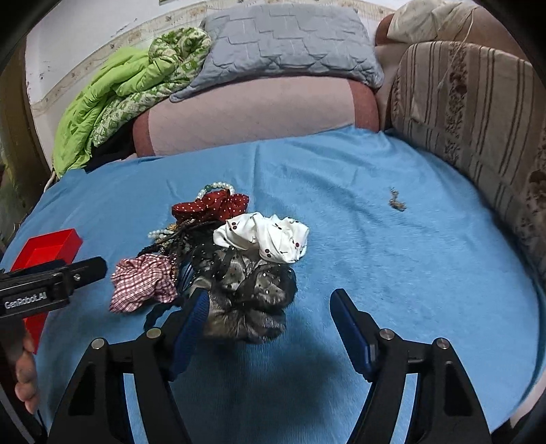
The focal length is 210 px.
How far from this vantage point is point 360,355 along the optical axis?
63 mm

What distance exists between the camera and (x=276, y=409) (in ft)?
0.368

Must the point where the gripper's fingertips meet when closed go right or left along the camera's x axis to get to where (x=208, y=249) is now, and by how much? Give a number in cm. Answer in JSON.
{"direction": "left", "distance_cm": 5.5}

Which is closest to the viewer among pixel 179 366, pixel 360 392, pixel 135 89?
pixel 179 366

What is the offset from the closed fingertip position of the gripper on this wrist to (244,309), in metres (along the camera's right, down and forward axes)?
(-0.019, 0.017, 0.016)

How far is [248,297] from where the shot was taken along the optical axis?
0.145 m

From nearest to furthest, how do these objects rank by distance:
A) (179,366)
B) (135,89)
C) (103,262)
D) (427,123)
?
(179,366) < (103,262) < (427,123) < (135,89)

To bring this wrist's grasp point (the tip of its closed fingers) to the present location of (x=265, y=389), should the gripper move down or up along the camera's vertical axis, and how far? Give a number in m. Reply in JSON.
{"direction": "down", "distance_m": 0.077}

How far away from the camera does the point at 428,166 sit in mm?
342

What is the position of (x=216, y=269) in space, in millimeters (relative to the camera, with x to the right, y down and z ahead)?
(-39, 26, 153)

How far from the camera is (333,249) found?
0.220 metres

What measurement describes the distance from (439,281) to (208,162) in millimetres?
470

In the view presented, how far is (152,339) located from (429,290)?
0.229 metres

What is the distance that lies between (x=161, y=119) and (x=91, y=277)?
22.58 inches

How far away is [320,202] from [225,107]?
420 millimetres

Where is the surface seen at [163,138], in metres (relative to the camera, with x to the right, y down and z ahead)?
(-0.321, -0.293, 0.528)

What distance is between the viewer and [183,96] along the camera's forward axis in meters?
0.478

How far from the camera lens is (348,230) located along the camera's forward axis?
0.784 ft

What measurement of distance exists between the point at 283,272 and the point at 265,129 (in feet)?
1.622

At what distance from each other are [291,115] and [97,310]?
602mm

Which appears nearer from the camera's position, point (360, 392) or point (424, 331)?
point (360, 392)

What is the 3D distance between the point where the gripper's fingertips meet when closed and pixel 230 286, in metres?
0.035

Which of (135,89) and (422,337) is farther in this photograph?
(135,89)

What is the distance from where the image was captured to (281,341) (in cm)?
15.5

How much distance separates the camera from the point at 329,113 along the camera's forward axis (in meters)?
0.506

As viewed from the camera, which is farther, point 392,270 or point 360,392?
point 392,270

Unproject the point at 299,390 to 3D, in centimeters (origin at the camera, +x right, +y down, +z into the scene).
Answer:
(2.2, 11.3, 12.2)
